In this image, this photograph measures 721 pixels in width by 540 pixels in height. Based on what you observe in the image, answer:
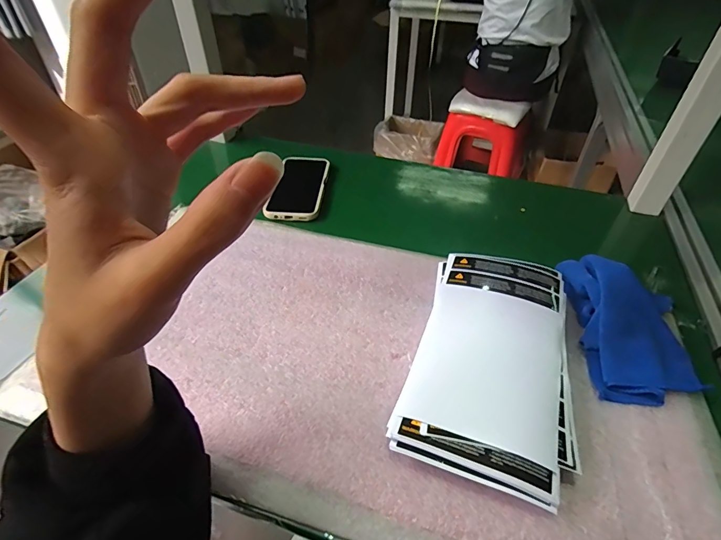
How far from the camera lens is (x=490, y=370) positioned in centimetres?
37.1

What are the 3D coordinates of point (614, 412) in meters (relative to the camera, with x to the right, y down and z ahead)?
(0.237, 0.133, 0.379)

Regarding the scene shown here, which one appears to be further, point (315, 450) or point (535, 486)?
point (315, 450)

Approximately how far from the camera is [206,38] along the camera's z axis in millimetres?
713

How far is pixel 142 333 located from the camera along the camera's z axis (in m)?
0.15

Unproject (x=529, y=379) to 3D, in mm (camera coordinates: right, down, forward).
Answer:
(153, 99, 367)

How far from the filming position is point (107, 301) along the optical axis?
5.04 inches

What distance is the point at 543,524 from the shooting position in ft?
1.01

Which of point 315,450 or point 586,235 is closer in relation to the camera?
point 315,450

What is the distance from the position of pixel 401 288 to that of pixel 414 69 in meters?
2.19

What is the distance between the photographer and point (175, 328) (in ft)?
1.43

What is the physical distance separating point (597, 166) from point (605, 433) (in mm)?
1024

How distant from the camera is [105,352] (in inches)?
5.80

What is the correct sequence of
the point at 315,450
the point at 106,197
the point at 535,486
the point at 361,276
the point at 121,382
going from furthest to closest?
the point at 361,276 → the point at 315,450 → the point at 535,486 → the point at 121,382 → the point at 106,197

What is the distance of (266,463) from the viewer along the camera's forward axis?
0.34 m

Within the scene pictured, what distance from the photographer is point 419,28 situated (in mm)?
2182

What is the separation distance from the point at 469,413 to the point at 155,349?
307 millimetres

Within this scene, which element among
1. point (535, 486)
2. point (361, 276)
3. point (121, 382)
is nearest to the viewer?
point (121, 382)

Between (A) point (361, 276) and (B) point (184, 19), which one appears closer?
(A) point (361, 276)

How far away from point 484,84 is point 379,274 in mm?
1340

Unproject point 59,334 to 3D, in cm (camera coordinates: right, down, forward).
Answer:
(-10.8, 2.3, 14.5)

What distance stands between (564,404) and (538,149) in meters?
1.69
